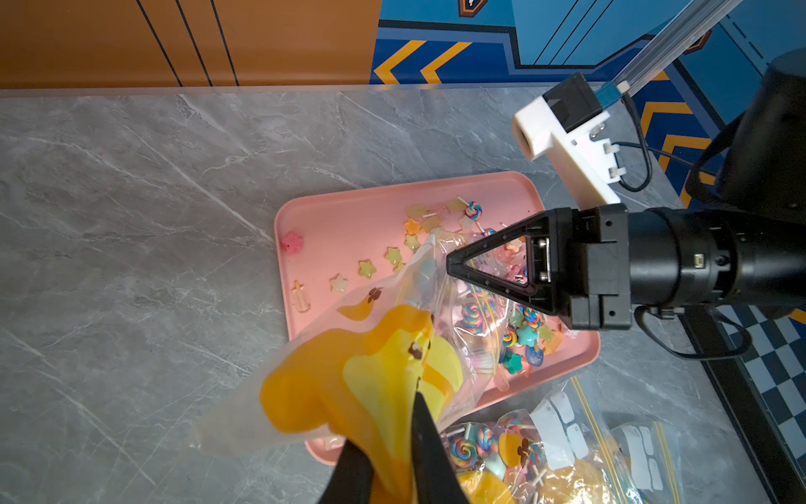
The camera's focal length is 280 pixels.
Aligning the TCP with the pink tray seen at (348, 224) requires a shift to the left.
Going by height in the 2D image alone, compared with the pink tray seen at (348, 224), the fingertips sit lower.
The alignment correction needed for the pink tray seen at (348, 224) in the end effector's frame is 0.058 m left and 0.048 m down.
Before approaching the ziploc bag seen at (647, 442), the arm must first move 0.299 m right and 0.252 m down.
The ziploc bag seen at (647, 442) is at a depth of 0.331 m.
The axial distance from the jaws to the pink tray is 0.267 m.
